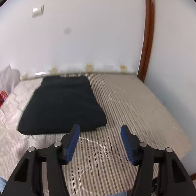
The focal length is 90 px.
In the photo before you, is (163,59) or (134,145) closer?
(134,145)

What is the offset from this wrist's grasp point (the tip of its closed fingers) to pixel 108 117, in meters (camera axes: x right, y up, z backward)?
(0.029, -0.022, -0.172)

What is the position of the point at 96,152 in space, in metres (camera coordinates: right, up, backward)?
(-0.003, -0.133, -0.200)

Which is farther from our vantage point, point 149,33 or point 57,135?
point 149,33

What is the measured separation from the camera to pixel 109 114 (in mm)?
312

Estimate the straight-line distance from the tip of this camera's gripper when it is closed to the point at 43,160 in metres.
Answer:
0.088

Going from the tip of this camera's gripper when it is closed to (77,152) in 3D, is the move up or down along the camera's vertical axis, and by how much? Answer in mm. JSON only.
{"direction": "down", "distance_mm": 90}

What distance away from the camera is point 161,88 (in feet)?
1.837

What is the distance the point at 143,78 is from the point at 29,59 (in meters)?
0.936

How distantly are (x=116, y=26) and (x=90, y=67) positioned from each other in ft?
1.244

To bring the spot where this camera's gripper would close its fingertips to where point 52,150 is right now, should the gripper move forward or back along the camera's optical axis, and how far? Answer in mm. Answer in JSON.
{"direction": "back", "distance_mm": 64}

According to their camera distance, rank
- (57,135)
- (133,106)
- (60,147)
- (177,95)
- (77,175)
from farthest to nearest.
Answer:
(177,95) > (133,106) > (57,135) > (77,175) > (60,147)

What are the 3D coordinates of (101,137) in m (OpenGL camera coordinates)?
(0.008, -0.107, -0.236)

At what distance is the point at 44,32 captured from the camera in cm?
44.9

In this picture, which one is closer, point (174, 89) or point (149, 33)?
point (174, 89)

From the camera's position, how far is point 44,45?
0.504 meters

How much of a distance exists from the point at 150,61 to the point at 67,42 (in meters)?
0.646

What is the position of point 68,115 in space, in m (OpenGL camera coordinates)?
(-0.082, -0.048, -0.247)

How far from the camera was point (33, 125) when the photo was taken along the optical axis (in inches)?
8.25

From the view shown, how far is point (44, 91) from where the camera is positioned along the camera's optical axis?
0.306 m

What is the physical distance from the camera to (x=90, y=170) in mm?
161

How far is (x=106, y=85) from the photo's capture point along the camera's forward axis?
49.4 cm

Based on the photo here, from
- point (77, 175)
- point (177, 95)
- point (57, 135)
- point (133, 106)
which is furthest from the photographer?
point (177, 95)

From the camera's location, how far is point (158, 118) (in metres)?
0.298

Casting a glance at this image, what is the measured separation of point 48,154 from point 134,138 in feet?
0.259

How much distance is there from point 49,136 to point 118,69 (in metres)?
0.613

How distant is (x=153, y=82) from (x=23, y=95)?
87.5 cm
